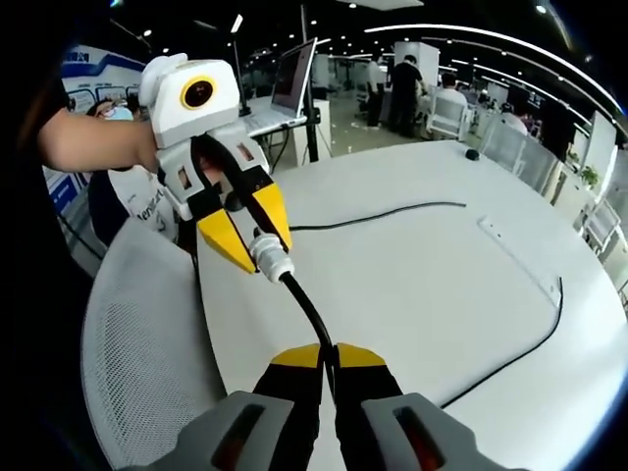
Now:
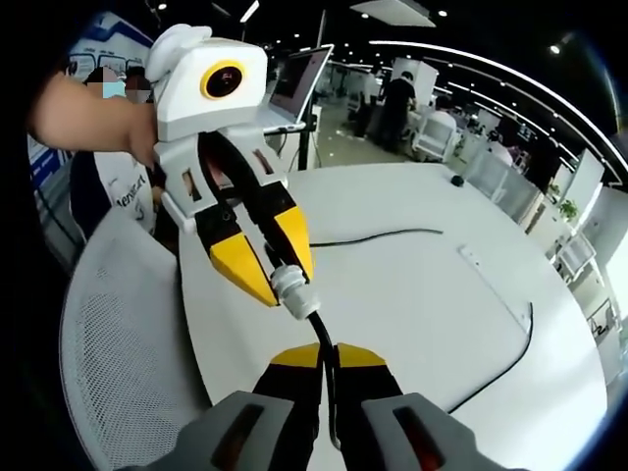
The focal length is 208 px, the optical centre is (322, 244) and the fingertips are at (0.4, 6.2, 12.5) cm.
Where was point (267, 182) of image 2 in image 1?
[248, 167]
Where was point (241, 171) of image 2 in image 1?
[227, 162]
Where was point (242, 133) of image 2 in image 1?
[228, 132]
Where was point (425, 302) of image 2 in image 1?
[444, 277]
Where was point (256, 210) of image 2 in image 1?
[241, 193]
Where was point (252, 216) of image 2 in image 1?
[241, 200]
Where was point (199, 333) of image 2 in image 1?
[218, 331]
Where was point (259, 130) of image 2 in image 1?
[242, 128]
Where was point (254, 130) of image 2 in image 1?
[238, 127]
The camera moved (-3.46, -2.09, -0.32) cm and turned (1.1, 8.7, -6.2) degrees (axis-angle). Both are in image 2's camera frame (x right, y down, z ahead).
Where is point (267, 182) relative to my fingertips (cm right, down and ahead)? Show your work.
In image 1: (248, 167)
Lens distortion: too large to triangulate
Estimated depth ≈ 13.2 cm
Right of the camera ≈ -3.7 cm
Down from the camera ≈ -4.2 cm
From the fingertips = (right, down, depth) - fingertips = (-3.7, -4.2, 13.2) - (0.4, 6.2, 12.5) = (-4.1, -10.4, 0.7) cm
Between the fingers? no
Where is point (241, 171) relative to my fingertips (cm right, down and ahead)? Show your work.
In image 1: (227, 162)
Lens distortion: too large to triangulate
Estimated depth ≈ 13.4 cm
Right of the camera ≈ -5.7 cm
Down from the camera ≈ -5.2 cm
From the fingertips = (right, down, depth) - fingertips = (-5.7, -5.2, 13.4) - (0.4, 6.2, 12.5) = (-6.1, -11.4, 0.9) cm
Between the fingers? no
